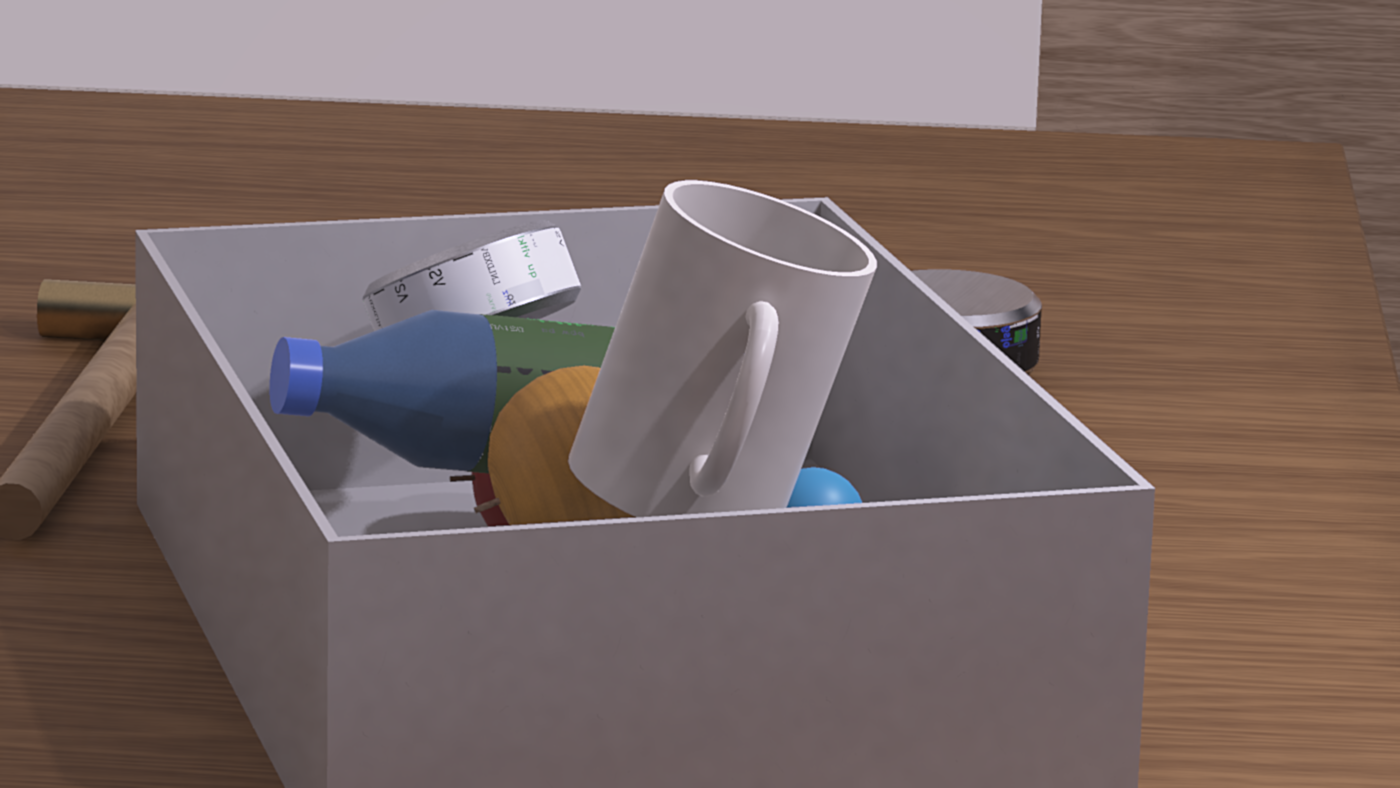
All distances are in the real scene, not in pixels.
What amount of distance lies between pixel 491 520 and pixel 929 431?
18.2 centimetres

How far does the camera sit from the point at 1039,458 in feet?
6.181

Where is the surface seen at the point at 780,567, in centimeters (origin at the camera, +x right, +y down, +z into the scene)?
(2.8, 6.1, 174.7)

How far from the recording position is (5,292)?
239.7 cm

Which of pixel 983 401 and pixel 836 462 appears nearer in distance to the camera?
pixel 983 401

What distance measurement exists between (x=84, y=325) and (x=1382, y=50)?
1123 mm

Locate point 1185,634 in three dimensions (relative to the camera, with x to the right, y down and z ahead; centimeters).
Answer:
(19.3, 9.6, 198.4)

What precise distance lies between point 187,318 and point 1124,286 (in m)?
0.653

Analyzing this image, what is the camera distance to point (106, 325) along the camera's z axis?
2.313m

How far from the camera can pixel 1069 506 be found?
177.1 cm

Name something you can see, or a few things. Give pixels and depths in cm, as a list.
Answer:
- hammer (81, 402): 215.1 cm

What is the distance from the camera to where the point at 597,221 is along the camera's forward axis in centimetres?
211.5

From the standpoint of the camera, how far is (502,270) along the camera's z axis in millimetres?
1990

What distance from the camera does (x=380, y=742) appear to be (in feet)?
5.663

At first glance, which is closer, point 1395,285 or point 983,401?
point 983,401

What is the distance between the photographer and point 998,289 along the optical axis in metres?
2.322

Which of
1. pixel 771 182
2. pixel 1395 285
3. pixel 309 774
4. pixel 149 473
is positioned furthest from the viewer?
pixel 1395 285

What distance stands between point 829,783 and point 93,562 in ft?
1.290
